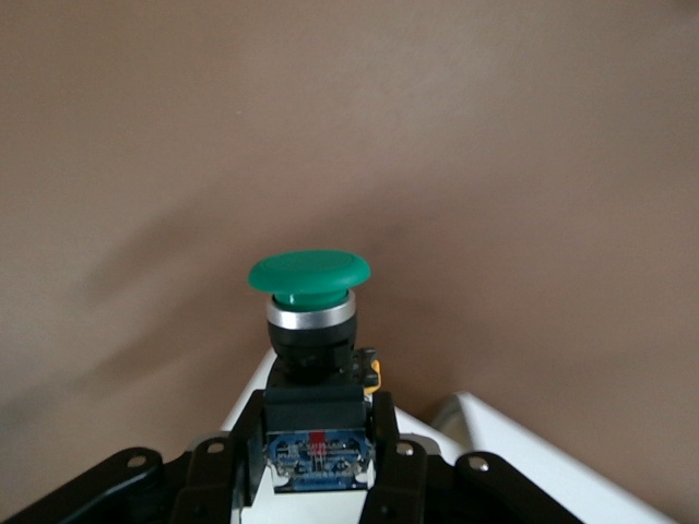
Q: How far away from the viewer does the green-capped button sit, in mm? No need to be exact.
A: 129
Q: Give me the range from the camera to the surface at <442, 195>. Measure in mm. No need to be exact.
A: 374
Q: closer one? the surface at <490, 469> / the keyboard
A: Not visible.
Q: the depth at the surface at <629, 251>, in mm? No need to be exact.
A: 373
